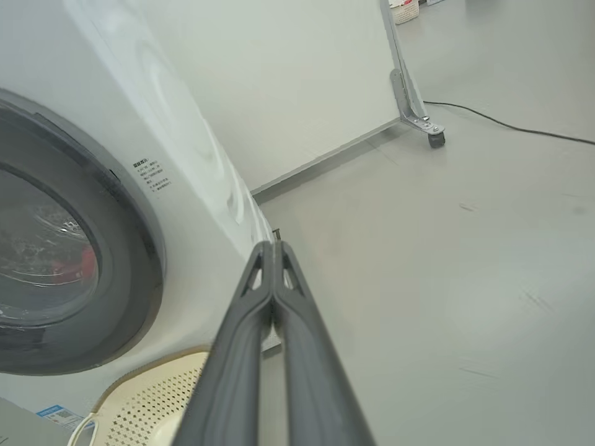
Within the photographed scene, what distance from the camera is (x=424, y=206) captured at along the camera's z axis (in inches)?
31.75

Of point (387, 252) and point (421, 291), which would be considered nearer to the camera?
point (421, 291)

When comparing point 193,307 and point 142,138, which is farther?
point 193,307

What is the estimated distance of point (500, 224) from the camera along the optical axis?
2.184ft

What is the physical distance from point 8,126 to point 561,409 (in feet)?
2.410

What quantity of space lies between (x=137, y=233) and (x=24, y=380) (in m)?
0.437

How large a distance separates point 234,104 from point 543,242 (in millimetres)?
832

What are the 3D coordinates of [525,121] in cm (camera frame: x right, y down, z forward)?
(62.3, -27.7, 91.4)

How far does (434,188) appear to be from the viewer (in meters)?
0.847

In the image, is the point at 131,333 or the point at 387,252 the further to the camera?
the point at 387,252

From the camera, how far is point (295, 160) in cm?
106.5

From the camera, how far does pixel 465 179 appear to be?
2.697ft

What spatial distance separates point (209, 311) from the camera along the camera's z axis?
50.5cm

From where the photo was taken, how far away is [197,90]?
2.935ft

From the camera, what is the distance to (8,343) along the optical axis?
1.371 feet

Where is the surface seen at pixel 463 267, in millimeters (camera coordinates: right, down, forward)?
(317, 87, 616)

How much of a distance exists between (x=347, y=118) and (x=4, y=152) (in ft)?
3.006
